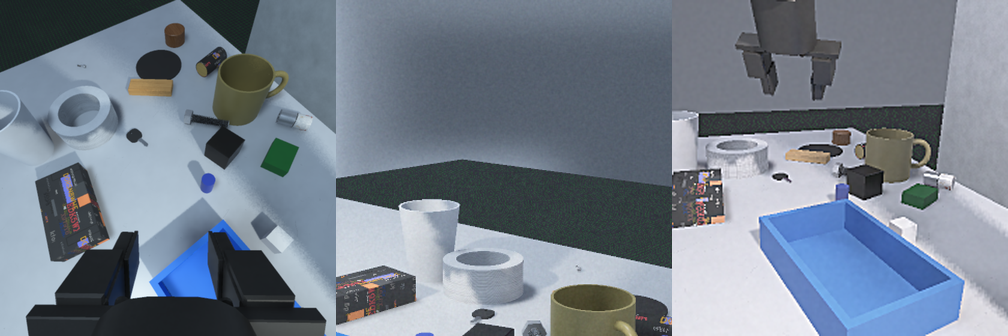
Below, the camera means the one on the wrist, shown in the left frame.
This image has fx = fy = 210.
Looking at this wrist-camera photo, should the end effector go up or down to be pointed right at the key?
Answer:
Up.
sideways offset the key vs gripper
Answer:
Left 6.9 centimetres.
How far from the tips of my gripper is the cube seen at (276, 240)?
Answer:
About 20.6 centimetres.
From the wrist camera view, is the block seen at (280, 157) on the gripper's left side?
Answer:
No.
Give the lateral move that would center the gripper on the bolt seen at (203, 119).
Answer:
Right 5.4 centimetres.
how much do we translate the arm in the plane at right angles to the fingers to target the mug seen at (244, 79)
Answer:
Right 13.3 centimetres / up 16.8 centimetres.
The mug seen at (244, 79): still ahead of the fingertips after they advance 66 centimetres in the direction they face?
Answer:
No.
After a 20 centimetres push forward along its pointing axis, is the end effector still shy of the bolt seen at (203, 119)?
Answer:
Yes.
